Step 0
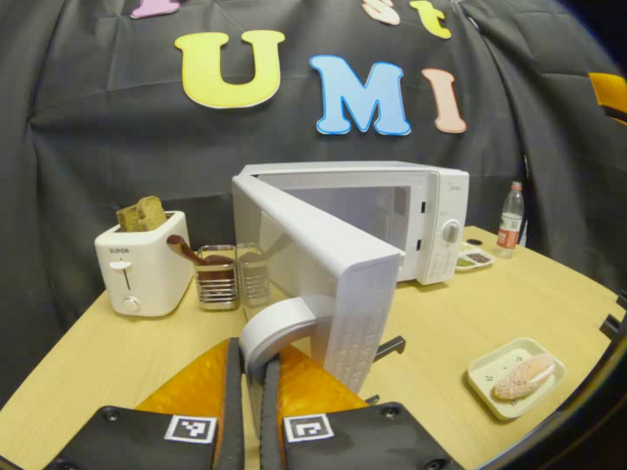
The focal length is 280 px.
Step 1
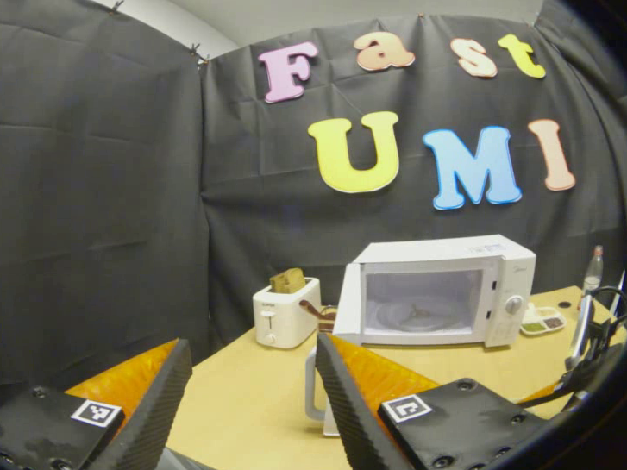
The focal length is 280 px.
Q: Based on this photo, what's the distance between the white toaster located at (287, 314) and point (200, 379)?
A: Close to 0.288 m.
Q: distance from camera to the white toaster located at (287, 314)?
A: About 0.677 m.
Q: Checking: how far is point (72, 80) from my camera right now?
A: That's 0.494 m.
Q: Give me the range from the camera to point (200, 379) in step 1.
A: 0.526 m, roughly.
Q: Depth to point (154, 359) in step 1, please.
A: Close to 0.102 m.
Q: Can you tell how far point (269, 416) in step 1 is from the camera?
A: The camera is 0.412 m from point (269, 416) in step 1.
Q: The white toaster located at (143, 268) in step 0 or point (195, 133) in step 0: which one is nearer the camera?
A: That would be the white toaster located at (143, 268) in step 0.
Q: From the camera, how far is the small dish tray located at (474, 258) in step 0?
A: Around 0.678 m.
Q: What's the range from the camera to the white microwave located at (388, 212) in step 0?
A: Around 0.593 m.
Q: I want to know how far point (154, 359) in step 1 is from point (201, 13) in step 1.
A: It's about 2.954 m.
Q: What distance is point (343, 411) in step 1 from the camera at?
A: 0.088 m or so.
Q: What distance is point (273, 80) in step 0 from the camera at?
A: 0.717 m.
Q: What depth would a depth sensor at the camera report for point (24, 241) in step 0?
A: Estimated at 0.432 m.
